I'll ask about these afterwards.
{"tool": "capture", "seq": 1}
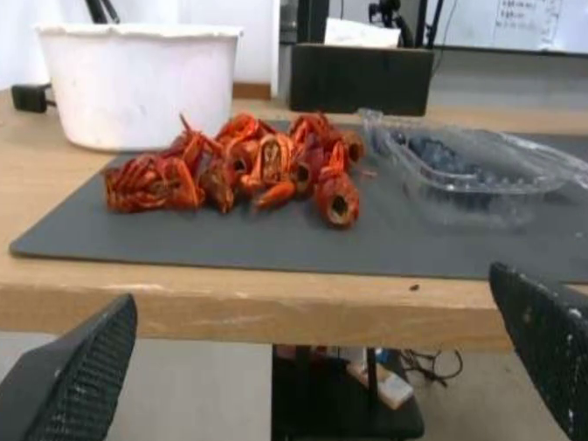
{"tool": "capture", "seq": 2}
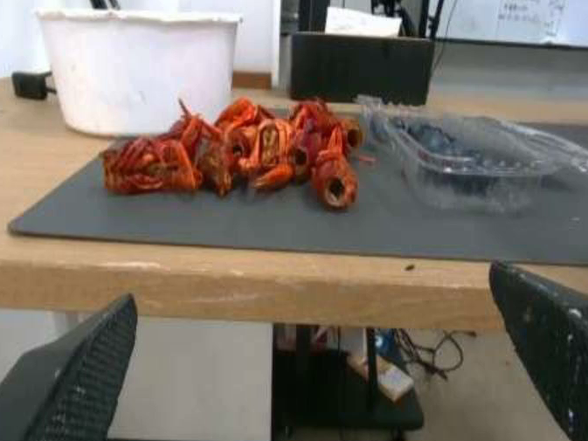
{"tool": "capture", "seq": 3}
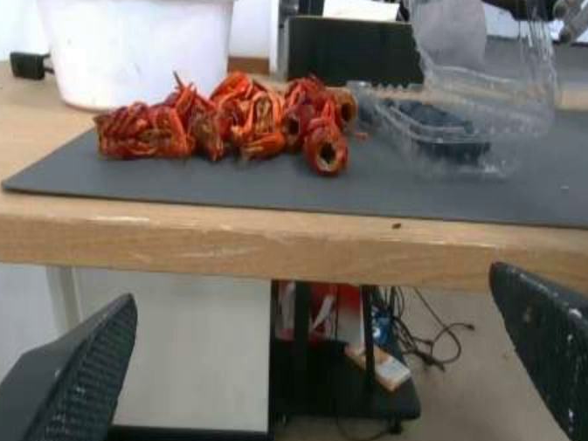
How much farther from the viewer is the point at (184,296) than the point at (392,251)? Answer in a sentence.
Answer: Taking the point at (392,251) as the reference, the point at (184,296) is farther away by 80 cm.
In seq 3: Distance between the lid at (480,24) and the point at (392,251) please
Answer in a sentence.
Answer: From the lid at (480,24) to the point at (392,251) it is 14 cm.
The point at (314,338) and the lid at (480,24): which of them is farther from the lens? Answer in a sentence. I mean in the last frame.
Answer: In terms of distance to the camera, between the point at (314,338) and the lid at (480,24) the larger belongs to the point at (314,338).
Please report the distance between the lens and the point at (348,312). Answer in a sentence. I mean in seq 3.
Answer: The distance between the lens and the point at (348,312) is 140 cm.
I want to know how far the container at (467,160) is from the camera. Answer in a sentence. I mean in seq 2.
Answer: The camera is separated from the container at (467,160) by 29 cm.
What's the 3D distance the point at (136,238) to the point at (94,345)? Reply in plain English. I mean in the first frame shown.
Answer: Straight-line distance, the point at (136,238) to the point at (94,345): 19 cm.
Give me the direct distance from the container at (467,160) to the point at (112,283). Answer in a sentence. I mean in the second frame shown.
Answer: Measured in 3D, the distance from the container at (467,160) to the point at (112,283) is 23 cm.
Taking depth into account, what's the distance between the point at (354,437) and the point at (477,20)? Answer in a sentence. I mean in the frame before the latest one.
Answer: Taking depth into account, the point at (354,437) and the point at (477,20) are 229 cm apart.
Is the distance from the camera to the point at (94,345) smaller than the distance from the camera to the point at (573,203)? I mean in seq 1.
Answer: yes
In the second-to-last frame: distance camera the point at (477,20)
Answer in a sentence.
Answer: The camera depth at the point at (477,20) is 277 cm.
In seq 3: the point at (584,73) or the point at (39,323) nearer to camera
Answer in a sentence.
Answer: Comparing how far the point at (584,73) and the point at (39,323) are from the camera, the nearer is the point at (39,323).
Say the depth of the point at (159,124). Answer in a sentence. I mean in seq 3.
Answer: The range from the camera to the point at (159,124) is 31 cm.
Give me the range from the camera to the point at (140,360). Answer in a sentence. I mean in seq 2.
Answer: The camera's distance to the point at (140,360) comes out to 106 cm.
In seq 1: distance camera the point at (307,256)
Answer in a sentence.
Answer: Measured from the camera, the point at (307,256) is 26 cm away.
